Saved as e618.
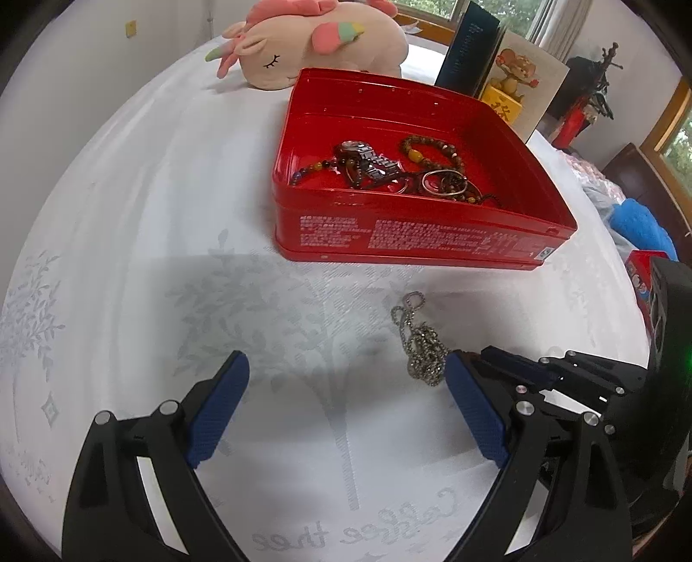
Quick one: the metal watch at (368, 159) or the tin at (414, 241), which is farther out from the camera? the metal watch
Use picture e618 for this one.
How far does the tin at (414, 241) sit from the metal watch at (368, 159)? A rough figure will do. 105 mm
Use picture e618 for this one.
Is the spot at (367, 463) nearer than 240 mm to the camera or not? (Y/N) Y
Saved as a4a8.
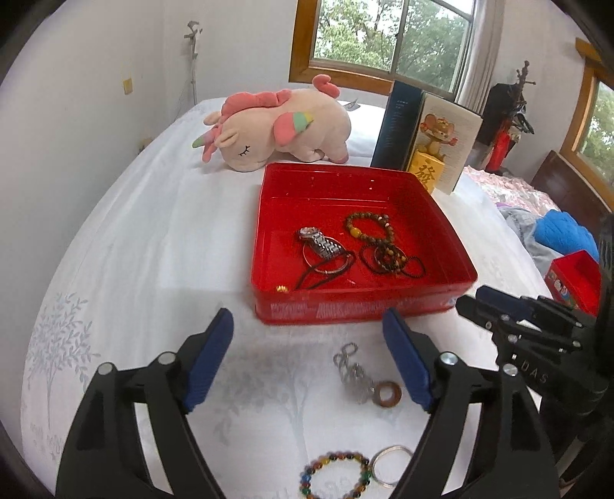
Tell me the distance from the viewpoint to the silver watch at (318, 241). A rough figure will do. 304 mm
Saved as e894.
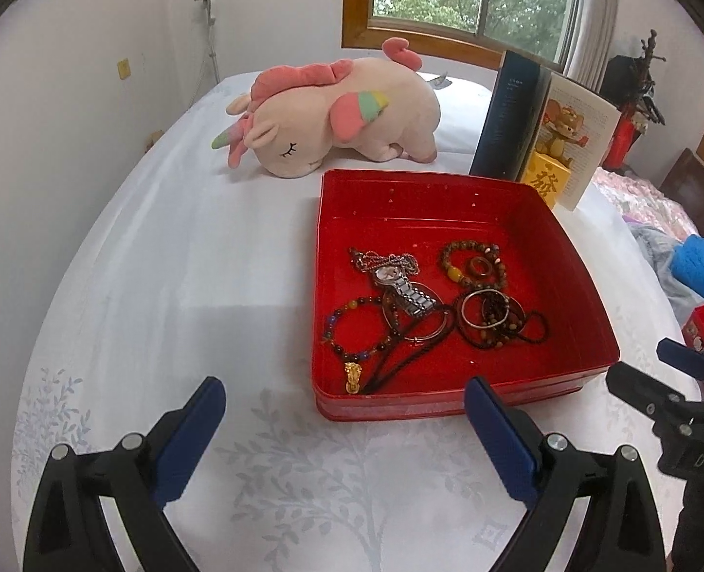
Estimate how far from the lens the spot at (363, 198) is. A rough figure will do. 321 mm
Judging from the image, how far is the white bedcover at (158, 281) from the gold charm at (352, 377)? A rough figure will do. 236 mm
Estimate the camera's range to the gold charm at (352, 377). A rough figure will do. 226 mm
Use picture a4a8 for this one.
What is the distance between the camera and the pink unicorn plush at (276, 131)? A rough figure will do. 364 mm
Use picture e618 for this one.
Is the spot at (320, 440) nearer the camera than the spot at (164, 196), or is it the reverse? the spot at (320, 440)
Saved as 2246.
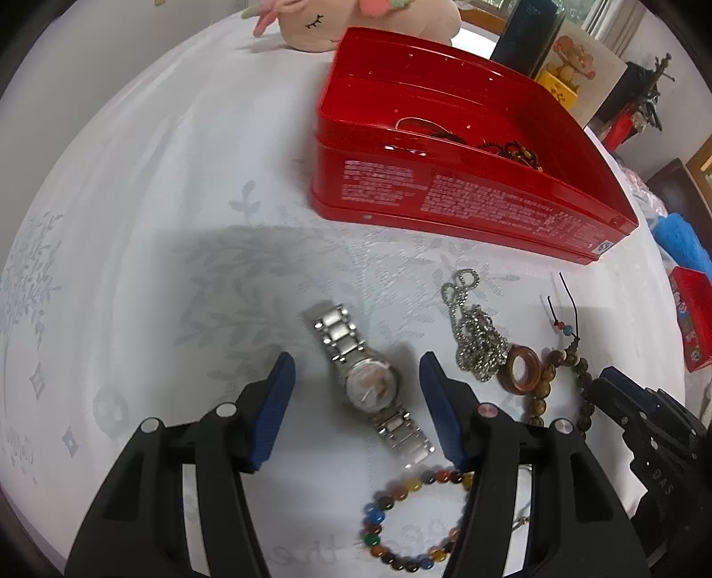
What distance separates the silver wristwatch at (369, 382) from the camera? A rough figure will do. 114 mm
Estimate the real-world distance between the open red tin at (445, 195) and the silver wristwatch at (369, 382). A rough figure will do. 100 mm
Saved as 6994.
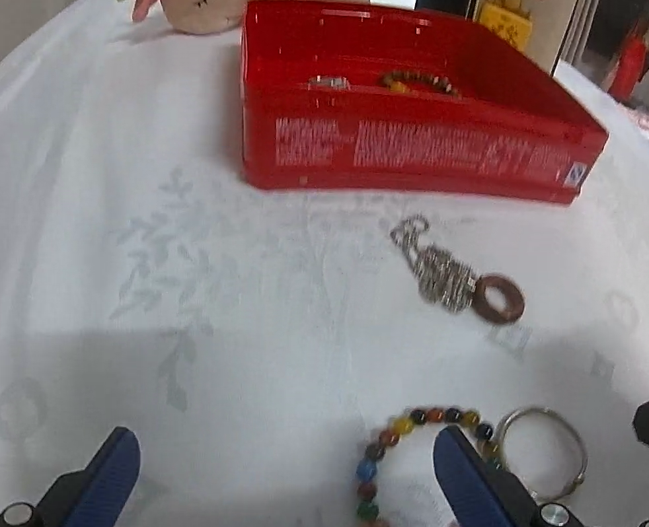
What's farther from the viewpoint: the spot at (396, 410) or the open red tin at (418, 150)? the open red tin at (418, 150)
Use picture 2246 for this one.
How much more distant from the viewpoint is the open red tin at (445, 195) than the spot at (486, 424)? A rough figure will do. 64 mm
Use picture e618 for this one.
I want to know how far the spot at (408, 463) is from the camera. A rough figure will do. 131 mm
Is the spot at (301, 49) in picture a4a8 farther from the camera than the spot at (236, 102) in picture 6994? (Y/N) Y
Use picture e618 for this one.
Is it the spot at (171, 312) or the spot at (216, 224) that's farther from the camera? the spot at (216, 224)
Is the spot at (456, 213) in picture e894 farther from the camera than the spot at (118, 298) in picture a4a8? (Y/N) Y
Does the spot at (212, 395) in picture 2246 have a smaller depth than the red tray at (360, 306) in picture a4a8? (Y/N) Y
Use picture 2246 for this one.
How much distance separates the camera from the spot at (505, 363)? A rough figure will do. 134 mm
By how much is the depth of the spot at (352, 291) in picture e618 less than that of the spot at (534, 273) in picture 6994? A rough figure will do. 40 mm
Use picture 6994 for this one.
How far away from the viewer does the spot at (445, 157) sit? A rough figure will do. 232 mm
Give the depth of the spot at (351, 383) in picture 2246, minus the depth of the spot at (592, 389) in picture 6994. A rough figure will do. -60 mm
